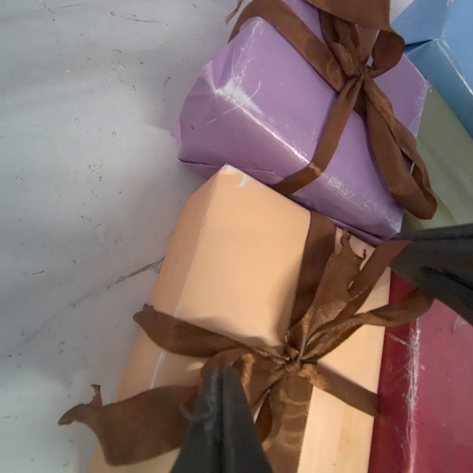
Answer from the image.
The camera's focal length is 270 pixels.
If a wipe transition reveals the image starting from the left edge, is the gripper revealed after or before the brown ribbon bow @ (351, 20)?
Answer:
before
If you pull the brown ribbon bow @ (351, 20) toward the centre of the photo, on which side of it are you, left or right?
Answer:
left
